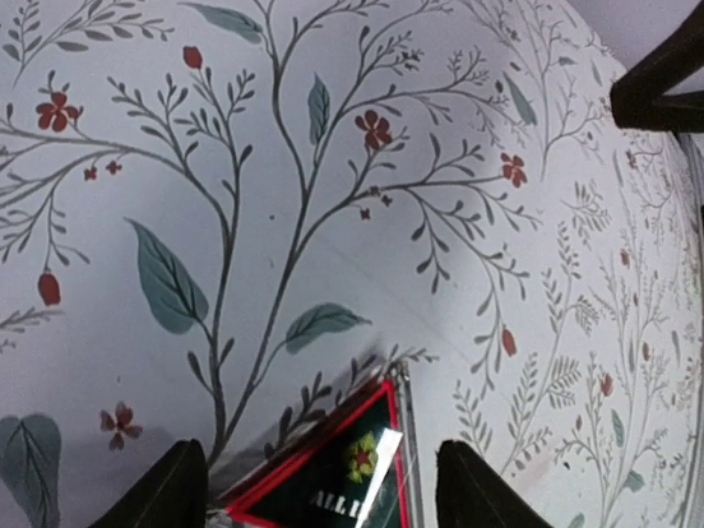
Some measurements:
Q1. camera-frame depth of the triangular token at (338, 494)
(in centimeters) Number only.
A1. 10.2

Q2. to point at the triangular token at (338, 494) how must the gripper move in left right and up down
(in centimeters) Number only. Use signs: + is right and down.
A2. 0.5, 1.6

